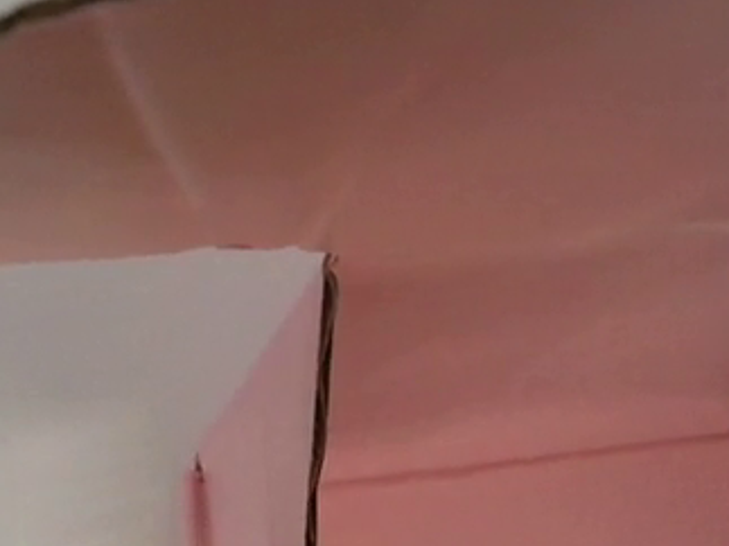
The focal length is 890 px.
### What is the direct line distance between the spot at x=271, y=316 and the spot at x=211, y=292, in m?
Approximately 0.015 m

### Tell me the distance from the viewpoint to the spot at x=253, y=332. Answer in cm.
Approximately 20.4 cm

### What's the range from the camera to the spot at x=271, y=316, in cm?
Approximately 20.7 cm

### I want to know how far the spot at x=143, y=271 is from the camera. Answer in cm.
Approximately 20.2 cm

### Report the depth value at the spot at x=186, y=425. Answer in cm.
Approximately 19.5 cm

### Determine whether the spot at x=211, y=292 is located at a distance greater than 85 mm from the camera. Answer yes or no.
Yes

